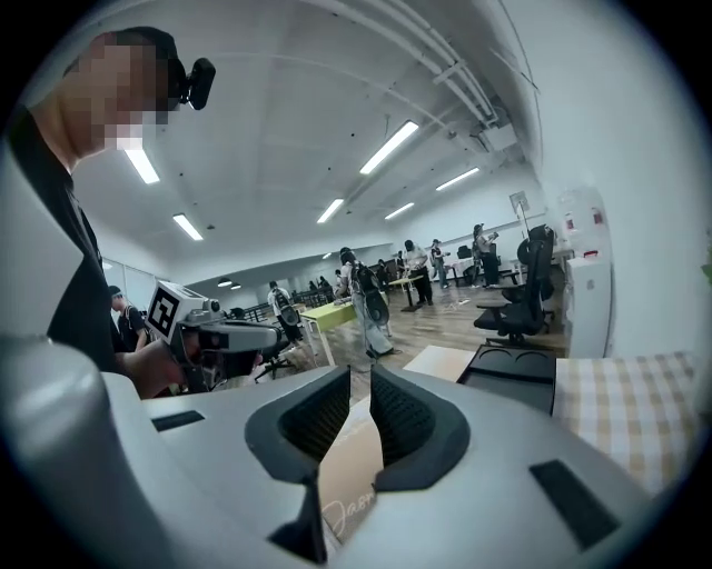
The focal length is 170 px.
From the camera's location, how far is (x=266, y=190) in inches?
135.40

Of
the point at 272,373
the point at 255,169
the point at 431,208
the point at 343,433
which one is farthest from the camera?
the point at 431,208

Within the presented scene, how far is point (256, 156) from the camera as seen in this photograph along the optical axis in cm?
234.4

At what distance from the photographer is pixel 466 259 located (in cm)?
431.7

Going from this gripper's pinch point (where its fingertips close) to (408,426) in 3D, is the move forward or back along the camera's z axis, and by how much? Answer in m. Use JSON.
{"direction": "back", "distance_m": 0.046}

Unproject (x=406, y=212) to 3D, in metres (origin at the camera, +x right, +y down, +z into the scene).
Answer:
(1.930, -2.762, 6.120)

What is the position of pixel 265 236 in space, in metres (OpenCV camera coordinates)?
(-2.678, -1.393, 4.475)

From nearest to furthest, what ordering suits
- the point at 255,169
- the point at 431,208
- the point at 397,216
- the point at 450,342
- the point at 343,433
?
the point at 343,433, the point at 450,342, the point at 255,169, the point at 431,208, the point at 397,216

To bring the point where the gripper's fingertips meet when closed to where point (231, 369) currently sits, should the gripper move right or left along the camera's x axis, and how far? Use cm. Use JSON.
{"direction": "left", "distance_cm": 17.7}

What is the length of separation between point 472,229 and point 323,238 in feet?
15.766

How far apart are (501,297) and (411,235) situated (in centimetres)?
421.7

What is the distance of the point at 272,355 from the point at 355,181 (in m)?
4.387

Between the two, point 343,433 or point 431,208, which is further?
point 431,208

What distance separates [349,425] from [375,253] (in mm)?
5523

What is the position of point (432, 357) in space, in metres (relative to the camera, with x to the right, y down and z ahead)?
(0.281, 0.275, 0.569)

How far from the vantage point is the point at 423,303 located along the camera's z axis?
3954mm

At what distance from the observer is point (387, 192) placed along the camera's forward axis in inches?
189.33

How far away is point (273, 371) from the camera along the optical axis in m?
2.151

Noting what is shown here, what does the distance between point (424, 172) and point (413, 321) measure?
13.015 feet

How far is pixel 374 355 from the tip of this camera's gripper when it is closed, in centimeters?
216.7

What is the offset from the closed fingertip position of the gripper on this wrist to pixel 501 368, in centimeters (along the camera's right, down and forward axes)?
(33.2, 13.8, 18.0)

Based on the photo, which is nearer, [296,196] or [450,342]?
[450,342]

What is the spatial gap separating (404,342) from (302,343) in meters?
2.171

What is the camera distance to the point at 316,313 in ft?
7.503

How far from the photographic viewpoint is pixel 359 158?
10.477 feet

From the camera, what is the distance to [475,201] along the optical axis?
13.800ft

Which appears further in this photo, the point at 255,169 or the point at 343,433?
the point at 255,169
